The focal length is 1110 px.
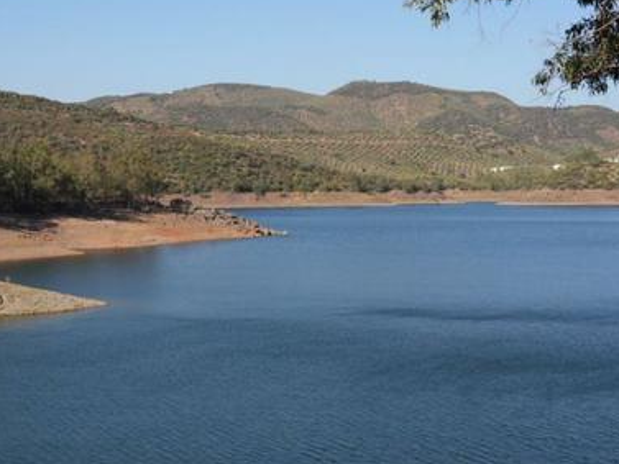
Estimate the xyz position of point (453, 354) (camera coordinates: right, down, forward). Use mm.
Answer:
(4789, 4099, 37913)

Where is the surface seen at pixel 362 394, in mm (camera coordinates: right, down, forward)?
(1427, 4506, 31344)

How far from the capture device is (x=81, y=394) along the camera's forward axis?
31.2 metres

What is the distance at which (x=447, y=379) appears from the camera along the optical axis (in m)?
33.4

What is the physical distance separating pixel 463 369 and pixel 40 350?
48.1 ft

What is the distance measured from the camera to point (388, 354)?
125 feet

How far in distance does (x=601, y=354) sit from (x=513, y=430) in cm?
1186

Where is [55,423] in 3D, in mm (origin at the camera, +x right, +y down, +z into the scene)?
(-6403, 4828, 27713)

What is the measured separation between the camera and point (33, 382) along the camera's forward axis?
3280cm

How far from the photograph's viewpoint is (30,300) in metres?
49.0

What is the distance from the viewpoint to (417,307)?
5170 cm

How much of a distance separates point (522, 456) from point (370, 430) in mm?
3913

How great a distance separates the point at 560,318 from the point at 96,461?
27523 millimetres

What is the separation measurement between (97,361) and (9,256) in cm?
4352

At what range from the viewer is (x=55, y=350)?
38.7 metres

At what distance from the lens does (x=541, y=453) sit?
2500 cm

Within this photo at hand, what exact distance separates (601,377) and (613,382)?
0.80 metres

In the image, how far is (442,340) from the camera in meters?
41.4
